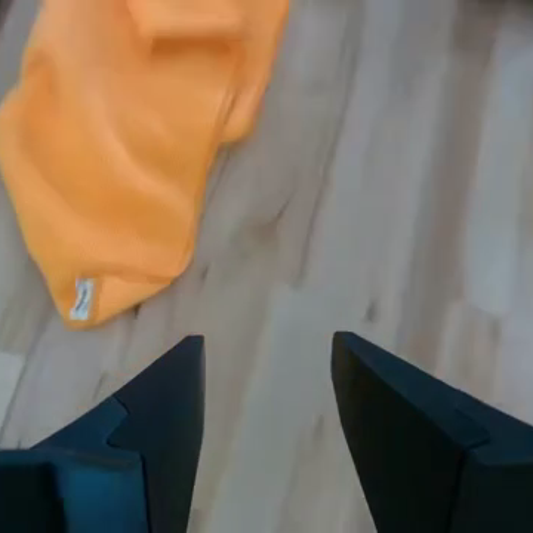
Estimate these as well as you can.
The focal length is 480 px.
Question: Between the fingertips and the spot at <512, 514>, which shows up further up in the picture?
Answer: the fingertips

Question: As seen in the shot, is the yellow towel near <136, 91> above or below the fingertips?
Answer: above

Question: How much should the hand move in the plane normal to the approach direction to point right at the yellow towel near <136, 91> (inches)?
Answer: left by 2.6 inches, then up by 2.3 inches

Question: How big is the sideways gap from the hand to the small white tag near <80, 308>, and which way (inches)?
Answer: left by 3.7 inches

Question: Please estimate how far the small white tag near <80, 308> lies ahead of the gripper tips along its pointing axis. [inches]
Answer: 6.2 inches

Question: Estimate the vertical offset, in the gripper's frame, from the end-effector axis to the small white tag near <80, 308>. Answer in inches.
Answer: down by 2.4 inches

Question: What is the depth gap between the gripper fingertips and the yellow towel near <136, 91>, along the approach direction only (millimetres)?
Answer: 229 millimetres

